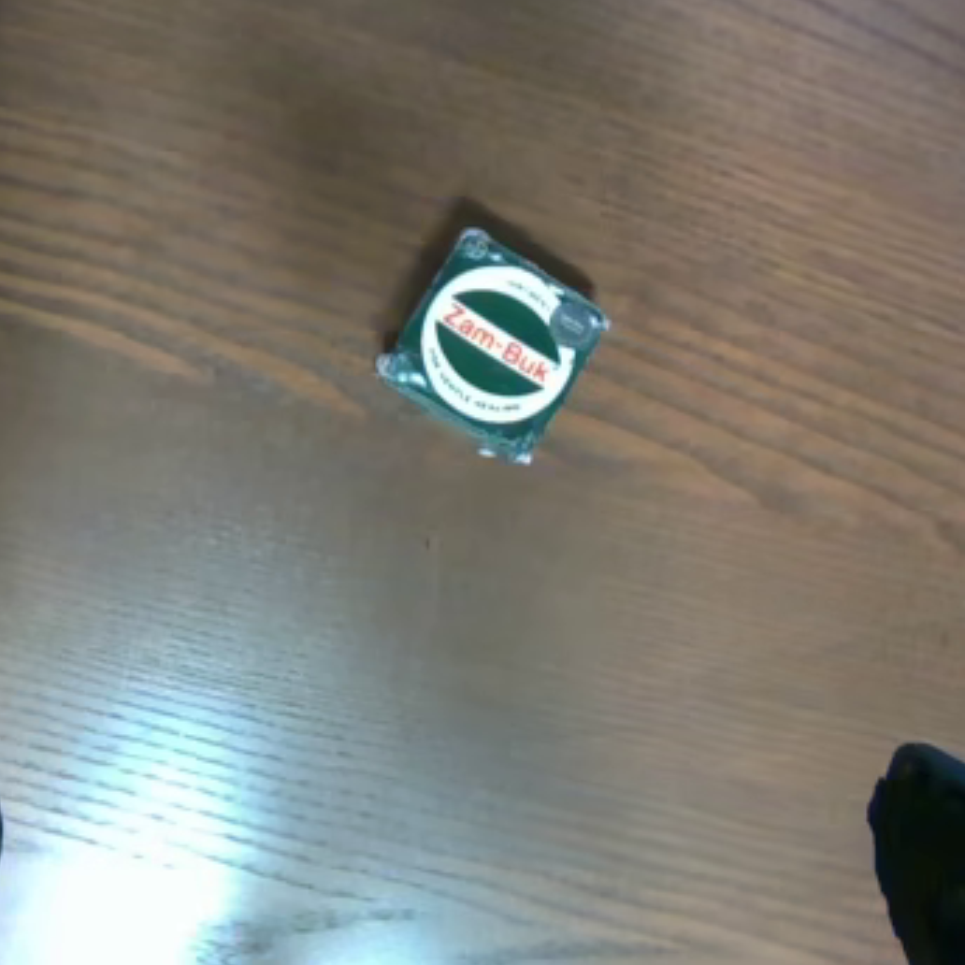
the small square green-ringed packet at (486, 360) lateral offset relative to the gripper: Right by 2.1 cm
gripper advance needed to reach the small square green-ringed packet at (486, 360): 23.9 cm
